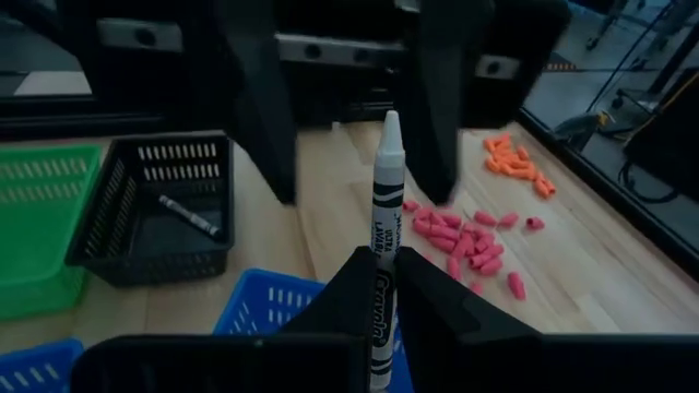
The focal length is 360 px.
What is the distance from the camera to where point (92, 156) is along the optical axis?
328 mm

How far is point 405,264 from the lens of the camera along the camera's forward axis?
0.09 m

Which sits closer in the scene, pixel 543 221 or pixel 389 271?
pixel 389 271

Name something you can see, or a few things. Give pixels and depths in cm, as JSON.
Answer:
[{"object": "short grey-silver crayon", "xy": [384, 202], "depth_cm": 9.3}]

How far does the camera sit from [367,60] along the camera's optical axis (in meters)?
0.15

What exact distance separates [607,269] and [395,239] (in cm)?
37.6

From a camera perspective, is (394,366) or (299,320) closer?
(299,320)

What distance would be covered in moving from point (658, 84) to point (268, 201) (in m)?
3.50

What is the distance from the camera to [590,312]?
1.066 ft

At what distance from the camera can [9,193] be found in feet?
1.07

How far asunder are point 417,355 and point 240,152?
40.0cm

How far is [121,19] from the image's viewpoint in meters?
0.11

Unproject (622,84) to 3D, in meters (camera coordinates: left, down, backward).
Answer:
(-2.297, -0.978, -3.010)

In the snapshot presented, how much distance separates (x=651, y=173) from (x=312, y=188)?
2352 millimetres

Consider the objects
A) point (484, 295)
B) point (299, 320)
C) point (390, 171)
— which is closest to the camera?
point (299, 320)

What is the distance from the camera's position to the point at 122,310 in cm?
27.4

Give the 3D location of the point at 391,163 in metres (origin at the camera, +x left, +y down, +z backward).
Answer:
(-0.009, -0.009, -0.089)

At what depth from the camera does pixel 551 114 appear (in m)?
2.55
